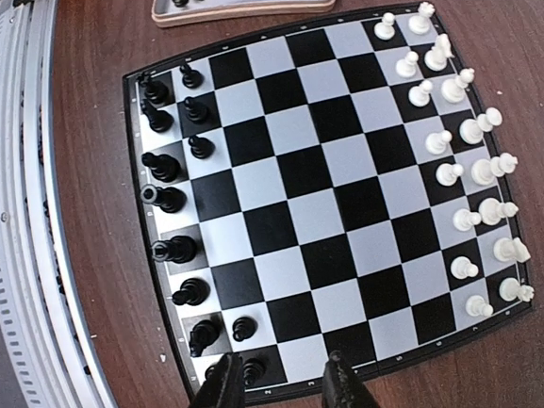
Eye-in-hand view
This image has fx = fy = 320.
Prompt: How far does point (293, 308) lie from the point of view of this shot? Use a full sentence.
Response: Looking through the camera, point (293, 308) is about 8.2 inches away.

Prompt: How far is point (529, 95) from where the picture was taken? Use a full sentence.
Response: The image puts point (529, 95) at a depth of 8.7 inches.

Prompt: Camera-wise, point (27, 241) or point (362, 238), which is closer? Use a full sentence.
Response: Of point (362, 238) and point (27, 241), the one nearer the lens is point (362, 238).

